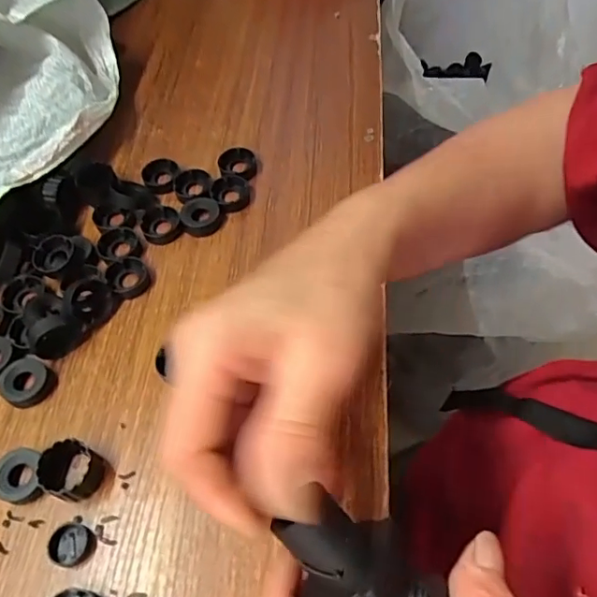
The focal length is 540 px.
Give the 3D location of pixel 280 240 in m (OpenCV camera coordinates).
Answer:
(-0.014, -0.044, 0.403)

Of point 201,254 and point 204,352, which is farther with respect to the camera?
point 201,254

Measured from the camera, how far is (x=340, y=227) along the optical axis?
9.28 inches

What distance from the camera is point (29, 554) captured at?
29.6 cm

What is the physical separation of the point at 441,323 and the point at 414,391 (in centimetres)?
21.3

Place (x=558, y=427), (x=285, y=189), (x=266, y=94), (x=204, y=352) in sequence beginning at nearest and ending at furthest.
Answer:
(x=204, y=352) → (x=558, y=427) → (x=285, y=189) → (x=266, y=94)

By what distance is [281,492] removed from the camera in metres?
0.176

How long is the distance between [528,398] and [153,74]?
44.6 cm

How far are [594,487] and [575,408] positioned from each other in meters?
0.061

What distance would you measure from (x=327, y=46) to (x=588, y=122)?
305 mm

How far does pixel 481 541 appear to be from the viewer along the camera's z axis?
0.212 m

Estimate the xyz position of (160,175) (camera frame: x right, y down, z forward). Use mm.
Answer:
(-113, -101, 443)

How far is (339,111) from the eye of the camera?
478 mm

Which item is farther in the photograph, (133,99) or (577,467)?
(133,99)

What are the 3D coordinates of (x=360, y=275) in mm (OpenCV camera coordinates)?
(25, -9, 220)

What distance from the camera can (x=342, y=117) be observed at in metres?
0.474

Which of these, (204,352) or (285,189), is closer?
(204,352)

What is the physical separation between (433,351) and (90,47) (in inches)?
23.05

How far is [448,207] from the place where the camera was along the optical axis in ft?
0.912

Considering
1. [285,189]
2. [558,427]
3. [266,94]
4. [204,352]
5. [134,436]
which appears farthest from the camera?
[266,94]

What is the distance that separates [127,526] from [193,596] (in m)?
0.053

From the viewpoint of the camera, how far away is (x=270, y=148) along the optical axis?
1.507ft

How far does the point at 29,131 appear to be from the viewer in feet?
1.341
